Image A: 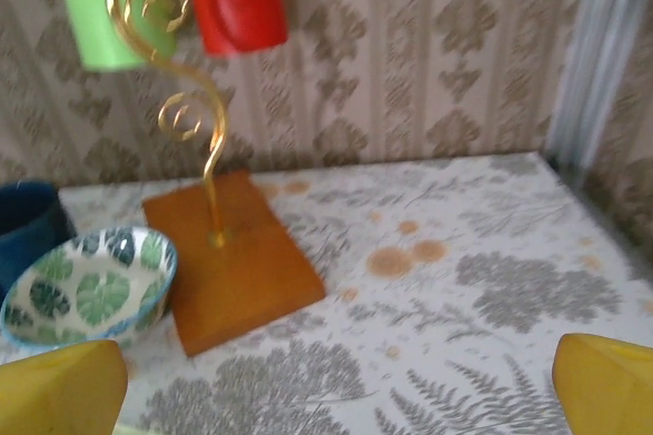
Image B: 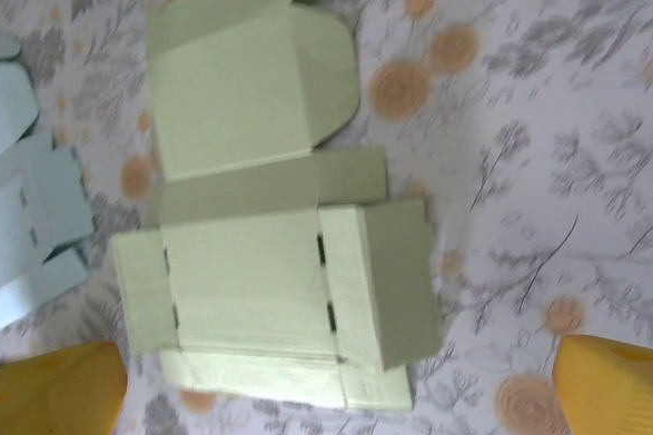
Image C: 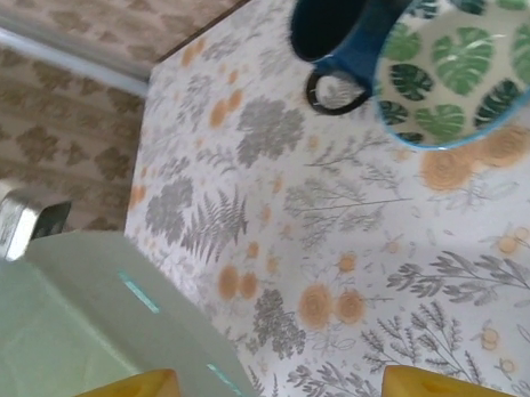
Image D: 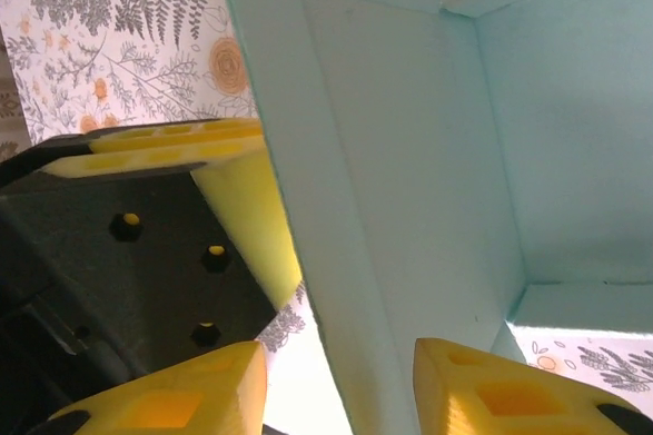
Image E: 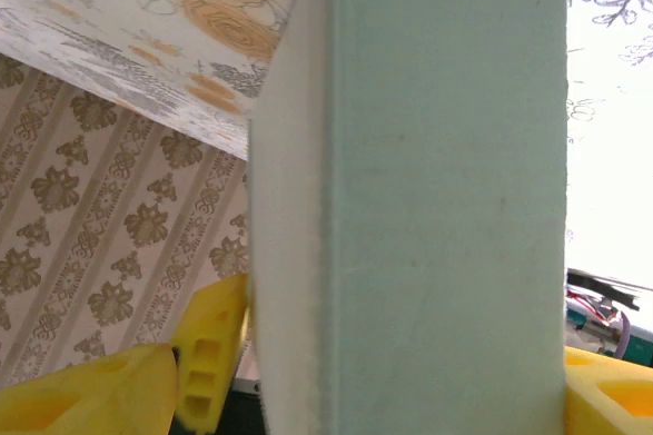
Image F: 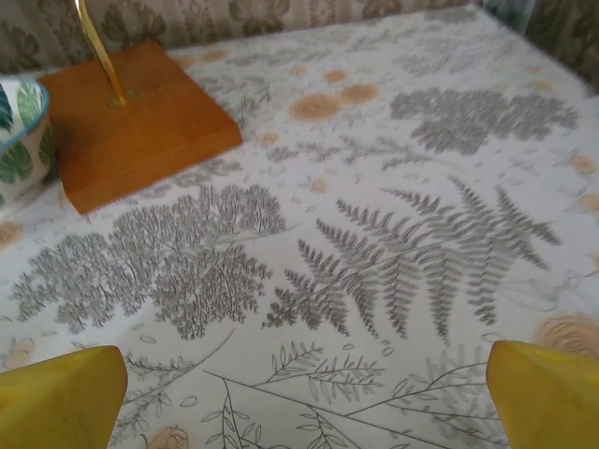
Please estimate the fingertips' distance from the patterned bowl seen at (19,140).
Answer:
It measures 21.4 cm.
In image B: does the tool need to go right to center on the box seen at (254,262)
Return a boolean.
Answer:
false
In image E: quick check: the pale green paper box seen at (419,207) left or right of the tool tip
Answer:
For the pale green paper box seen at (419,207), it's right.
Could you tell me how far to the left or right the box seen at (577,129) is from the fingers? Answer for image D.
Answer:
About 11.3 cm right.
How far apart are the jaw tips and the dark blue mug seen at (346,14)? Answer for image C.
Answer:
Close to 36.0 cm.
